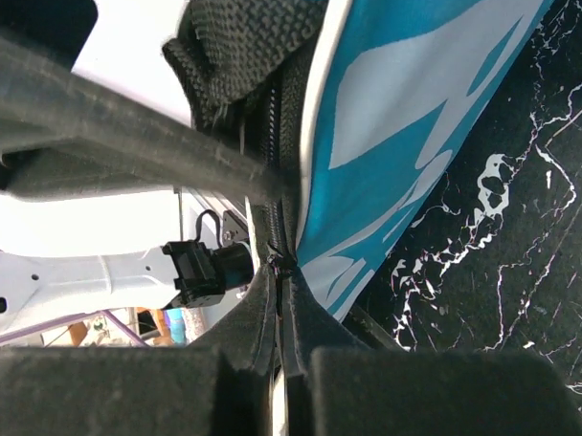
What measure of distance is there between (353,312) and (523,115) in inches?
10.15

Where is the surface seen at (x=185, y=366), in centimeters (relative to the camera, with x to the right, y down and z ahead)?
(-0.8, 1.2, 3.2)

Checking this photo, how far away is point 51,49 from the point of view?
11.5 cm

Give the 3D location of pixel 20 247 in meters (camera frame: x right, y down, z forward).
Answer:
(-0.477, 0.052, 0.718)

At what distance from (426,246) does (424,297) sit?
0.047 m

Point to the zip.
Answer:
(275,191)

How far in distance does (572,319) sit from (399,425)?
11.12 inches

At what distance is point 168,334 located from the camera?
3.491 feet

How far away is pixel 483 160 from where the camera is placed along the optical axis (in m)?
0.281

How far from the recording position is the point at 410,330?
0.374 m

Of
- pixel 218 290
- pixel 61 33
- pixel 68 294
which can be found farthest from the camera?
pixel 218 290

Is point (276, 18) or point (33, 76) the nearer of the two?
point (33, 76)

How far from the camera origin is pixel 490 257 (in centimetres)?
29.2

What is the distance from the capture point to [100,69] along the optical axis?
0.645 meters

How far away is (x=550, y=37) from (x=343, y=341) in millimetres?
239

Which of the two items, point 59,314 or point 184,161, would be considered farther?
point 59,314

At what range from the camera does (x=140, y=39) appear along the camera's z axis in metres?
0.658

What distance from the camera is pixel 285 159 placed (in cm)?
10.5
